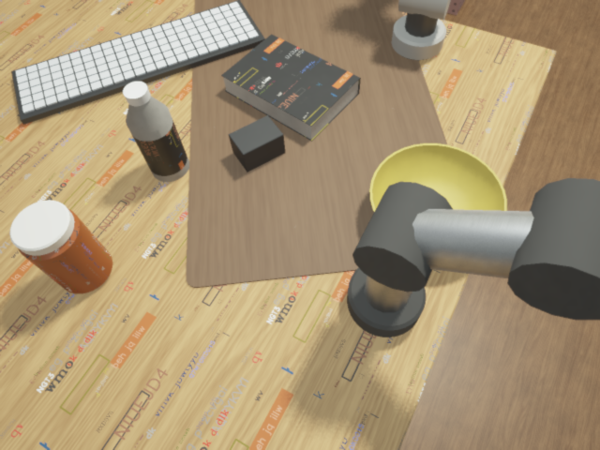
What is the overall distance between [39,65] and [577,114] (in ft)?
5.753

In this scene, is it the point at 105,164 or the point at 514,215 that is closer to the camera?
the point at 514,215

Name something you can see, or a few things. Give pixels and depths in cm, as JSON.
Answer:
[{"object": "bottle", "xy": [155, 133], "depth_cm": 60.4}, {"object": "box", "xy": [257, 143], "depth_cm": 66.2}, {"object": "jar", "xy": [61, 247], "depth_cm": 51.6}, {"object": "keyboard", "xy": [132, 60], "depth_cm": 80.7}]

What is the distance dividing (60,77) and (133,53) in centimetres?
13.0

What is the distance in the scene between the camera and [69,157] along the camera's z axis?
28.56 inches

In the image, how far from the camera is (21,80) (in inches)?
31.24

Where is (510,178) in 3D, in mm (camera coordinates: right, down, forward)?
(726, -160, 1587)

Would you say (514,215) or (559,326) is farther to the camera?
(559,326)

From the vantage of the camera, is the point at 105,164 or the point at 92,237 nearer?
the point at 92,237

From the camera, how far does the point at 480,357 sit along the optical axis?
1.284m

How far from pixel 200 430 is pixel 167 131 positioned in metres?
0.375

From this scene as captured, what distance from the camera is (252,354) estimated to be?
0.553 meters

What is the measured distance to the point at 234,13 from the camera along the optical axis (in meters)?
0.861

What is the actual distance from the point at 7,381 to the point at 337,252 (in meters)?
0.432

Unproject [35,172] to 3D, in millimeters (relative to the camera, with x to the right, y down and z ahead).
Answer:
(-410, -80, 712)

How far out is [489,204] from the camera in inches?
24.09

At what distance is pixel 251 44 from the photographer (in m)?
0.825

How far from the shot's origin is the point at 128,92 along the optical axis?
572mm
